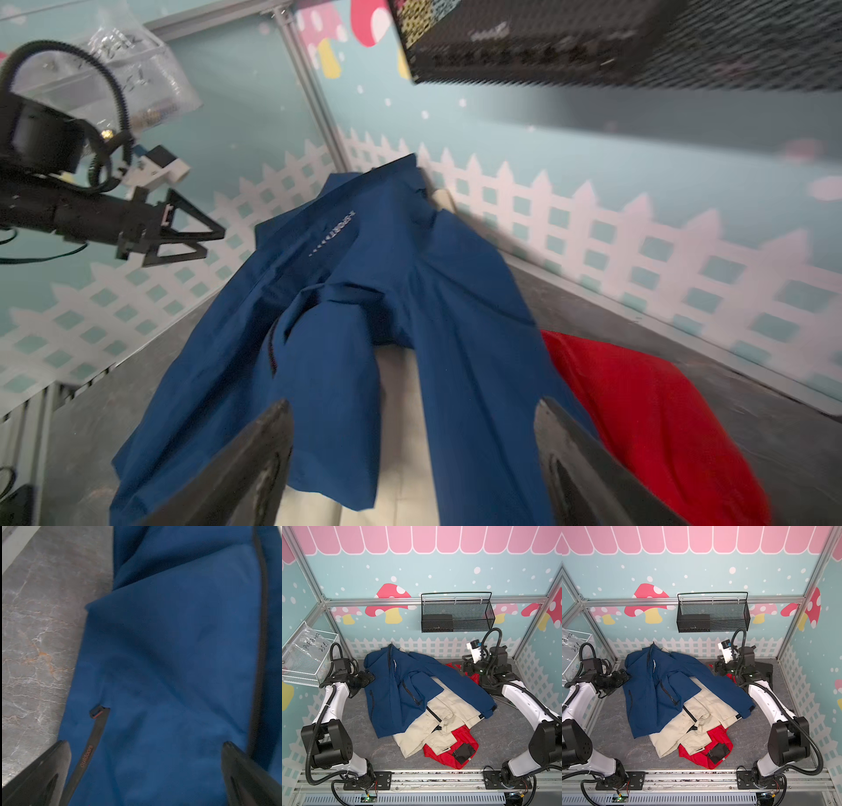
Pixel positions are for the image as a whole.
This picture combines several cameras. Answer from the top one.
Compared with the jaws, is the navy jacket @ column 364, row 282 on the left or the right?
left
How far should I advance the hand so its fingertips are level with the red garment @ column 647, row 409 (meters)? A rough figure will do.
0.13 meters
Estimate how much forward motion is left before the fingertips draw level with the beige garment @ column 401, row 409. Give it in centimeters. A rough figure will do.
14 centimeters
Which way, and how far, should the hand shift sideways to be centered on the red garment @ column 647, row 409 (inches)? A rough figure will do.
right by 9 inches
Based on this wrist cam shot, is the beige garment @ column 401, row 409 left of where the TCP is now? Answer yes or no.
yes
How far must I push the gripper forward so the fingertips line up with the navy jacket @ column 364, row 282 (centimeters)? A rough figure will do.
25 centimeters
